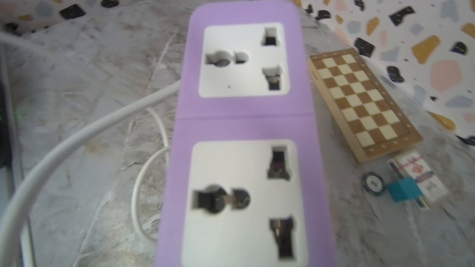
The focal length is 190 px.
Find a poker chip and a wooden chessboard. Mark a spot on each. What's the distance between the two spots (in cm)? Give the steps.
Poker chip: pixel (372, 181), depth ≈ 33.0 cm
Wooden chessboard: pixel (378, 130), depth ≈ 34.6 cm
Offset across the image ≈ 8.8 cm
Depth offset = 34.6 - 33.0 = 1.6 cm
Straight-line distance = √(offset across the image² + depth offset²) = √(8.8² + 1.6²) = 8.9 cm
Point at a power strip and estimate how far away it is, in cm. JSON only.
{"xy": [246, 244], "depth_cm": 5.6}
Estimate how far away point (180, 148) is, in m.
0.066
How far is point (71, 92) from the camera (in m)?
0.384
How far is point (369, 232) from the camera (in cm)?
29.6
